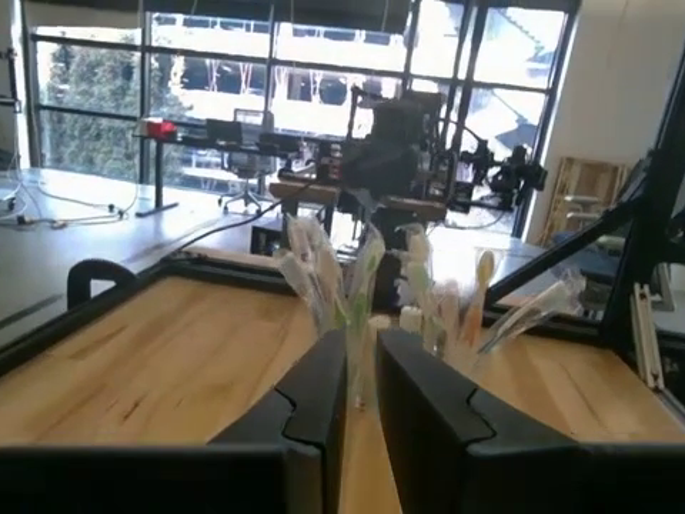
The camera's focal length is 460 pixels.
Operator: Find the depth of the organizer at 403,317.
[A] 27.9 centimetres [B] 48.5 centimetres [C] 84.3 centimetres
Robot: B
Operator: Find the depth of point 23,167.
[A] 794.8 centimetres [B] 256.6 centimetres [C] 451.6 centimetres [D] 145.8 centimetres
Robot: C
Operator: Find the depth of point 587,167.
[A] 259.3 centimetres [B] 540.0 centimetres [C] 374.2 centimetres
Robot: C
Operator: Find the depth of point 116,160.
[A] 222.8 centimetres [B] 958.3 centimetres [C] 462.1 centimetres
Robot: C
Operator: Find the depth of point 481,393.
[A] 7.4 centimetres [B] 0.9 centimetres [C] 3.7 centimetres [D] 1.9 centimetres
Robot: A
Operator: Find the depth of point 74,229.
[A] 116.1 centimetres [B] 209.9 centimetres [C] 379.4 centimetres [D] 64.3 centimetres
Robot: C
